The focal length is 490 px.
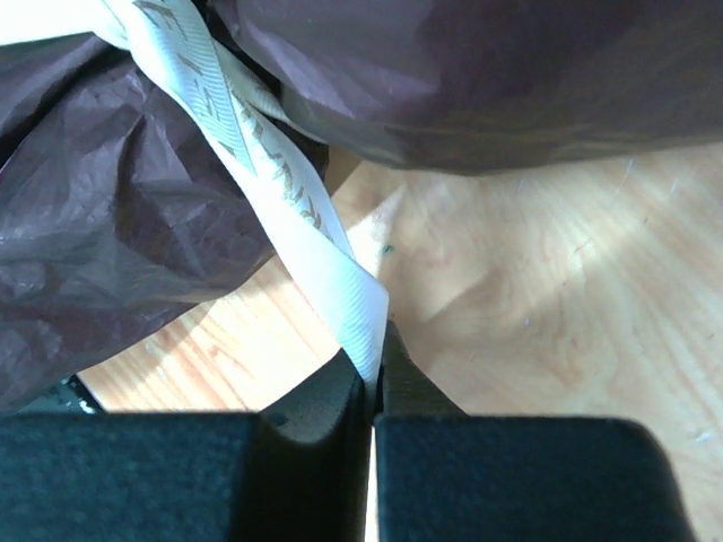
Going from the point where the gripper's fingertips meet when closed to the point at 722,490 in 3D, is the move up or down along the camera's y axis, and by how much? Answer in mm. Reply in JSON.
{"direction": "down", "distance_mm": 40}

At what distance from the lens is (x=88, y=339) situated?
159mm

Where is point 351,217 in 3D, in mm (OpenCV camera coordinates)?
(-3, -17, 151)

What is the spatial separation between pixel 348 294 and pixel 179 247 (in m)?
0.050

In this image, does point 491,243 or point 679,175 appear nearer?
point 679,175

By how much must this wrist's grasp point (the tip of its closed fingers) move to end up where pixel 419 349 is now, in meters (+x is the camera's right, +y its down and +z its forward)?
(0.013, 0.006, 0.002)

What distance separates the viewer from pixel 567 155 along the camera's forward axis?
0.355 ft

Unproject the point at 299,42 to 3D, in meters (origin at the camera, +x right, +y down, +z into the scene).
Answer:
(-0.009, -0.035, 0.075)

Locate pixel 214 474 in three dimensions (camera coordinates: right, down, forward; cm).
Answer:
(-0.9, 1.3, 3.2)

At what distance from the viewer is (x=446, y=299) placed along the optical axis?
0.144 metres

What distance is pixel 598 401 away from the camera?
5.15 inches

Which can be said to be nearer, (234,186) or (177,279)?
(234,186)

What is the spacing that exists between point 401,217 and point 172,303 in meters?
0.076

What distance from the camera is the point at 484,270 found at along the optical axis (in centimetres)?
13.6

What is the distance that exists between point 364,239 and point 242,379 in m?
0.078

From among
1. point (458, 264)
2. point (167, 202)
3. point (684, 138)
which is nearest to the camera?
point (684, 138)

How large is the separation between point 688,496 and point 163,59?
0.541 ft

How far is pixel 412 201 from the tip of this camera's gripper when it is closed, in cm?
4.1

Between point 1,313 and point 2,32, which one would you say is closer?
point 2,32

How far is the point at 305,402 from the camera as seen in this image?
84 millimetres

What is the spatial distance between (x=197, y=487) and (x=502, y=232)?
0.376 feet

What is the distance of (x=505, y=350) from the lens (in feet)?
0.457

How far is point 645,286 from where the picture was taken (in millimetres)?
119

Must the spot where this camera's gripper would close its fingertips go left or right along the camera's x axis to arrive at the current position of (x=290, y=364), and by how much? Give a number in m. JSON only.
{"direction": "left", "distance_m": 0.030}

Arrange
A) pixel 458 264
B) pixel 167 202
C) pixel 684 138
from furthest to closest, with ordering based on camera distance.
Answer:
pixel 458 264 → pixel 167 202 → pixel 684 138

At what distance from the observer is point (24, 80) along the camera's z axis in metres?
0.114

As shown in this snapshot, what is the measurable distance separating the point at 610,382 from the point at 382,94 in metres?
0.103
